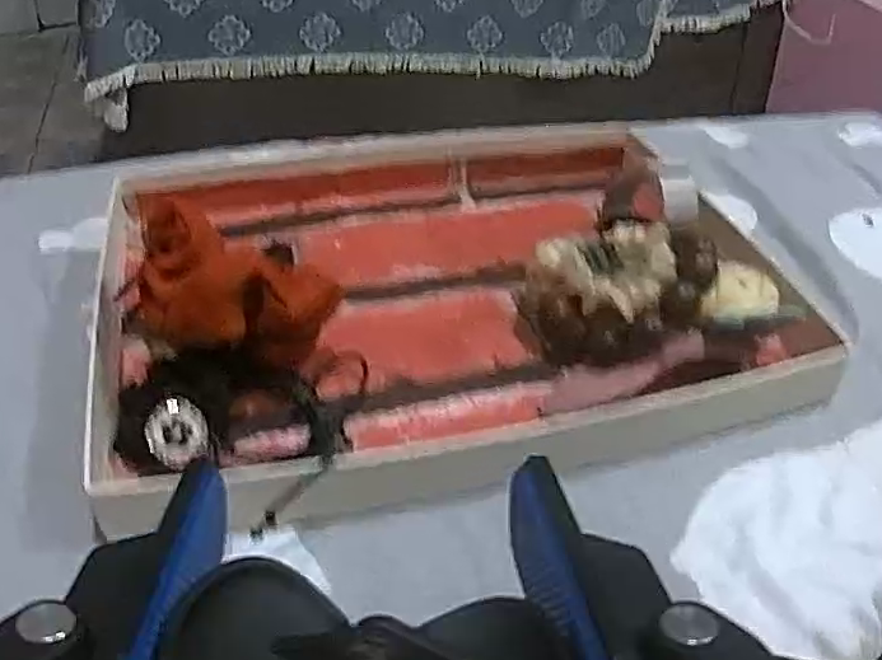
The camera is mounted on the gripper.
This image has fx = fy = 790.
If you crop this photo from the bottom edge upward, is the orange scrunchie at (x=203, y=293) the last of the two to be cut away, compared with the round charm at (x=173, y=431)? Yes
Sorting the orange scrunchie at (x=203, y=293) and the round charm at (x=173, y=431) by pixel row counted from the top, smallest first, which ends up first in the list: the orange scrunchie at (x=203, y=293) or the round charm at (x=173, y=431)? The orange scrunchie
